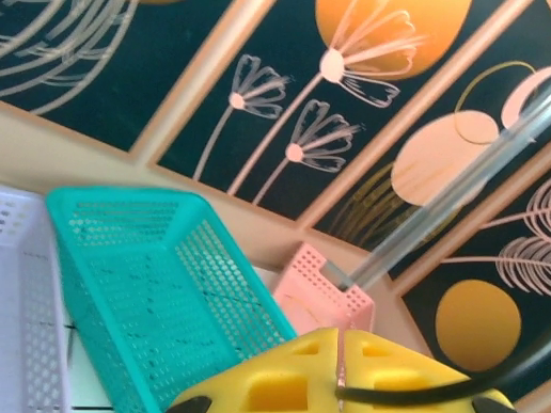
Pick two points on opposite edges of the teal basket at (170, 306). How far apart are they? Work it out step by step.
True size ≈ 25.4 cm
Edges: (78, 330), (226, 229)
Size in pixels = √((226 − 78)² + (330 − 229)²) = 179 px
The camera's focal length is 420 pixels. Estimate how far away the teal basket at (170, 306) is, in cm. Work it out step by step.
Depth = focal length × true size / size in pixels = 420 × 25.4 / 179 = 59.6 cm
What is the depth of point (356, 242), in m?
0.995
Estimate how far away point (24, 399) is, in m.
0.421
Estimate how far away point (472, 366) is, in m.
0.820
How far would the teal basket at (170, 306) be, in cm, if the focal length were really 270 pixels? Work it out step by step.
Depth = focal length × true size / size in pixels = 270 × 25.4 / 179 = 38.3 cm
